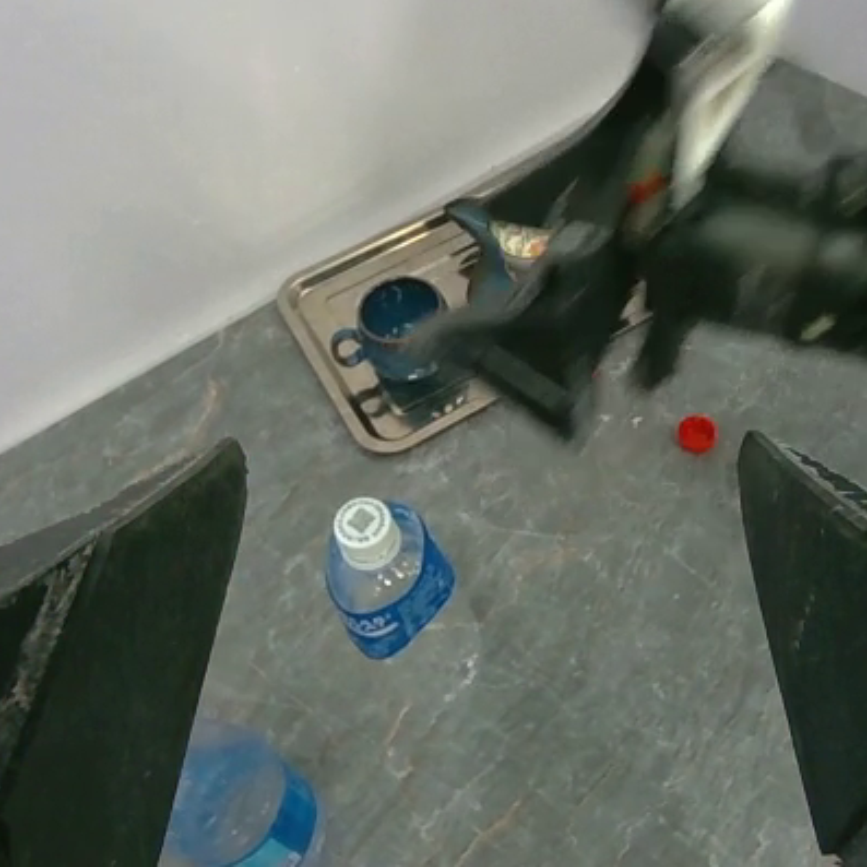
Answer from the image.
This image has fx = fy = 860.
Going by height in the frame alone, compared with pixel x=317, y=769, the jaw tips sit higher.
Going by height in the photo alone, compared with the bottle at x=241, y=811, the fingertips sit higher.
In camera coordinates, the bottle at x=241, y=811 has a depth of 41 cm.
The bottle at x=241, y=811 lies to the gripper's left.
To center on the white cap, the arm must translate left.
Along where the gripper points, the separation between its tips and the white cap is 12 cm.
